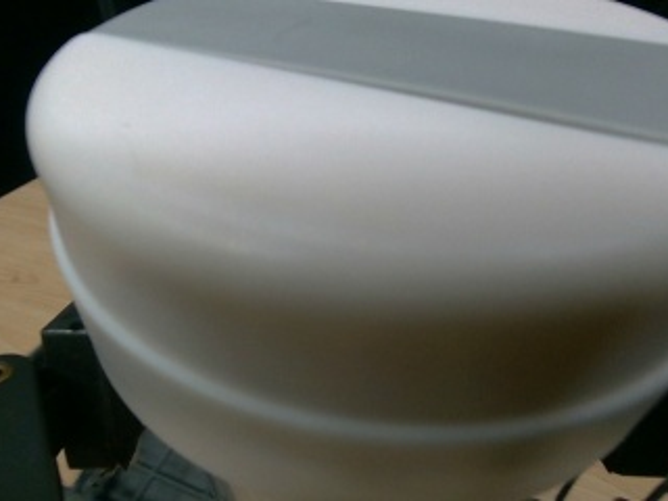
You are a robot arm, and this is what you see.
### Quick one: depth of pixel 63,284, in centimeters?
approximately 36.0 cm

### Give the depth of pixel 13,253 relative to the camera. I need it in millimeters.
approximately 392 mm

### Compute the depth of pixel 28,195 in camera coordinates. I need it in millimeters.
approximately 478 mm

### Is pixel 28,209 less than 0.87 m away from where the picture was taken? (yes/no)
yes

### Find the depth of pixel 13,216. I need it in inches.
approximately 17.4 in

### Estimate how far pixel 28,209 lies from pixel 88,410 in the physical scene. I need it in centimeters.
approximately 48.0 cm

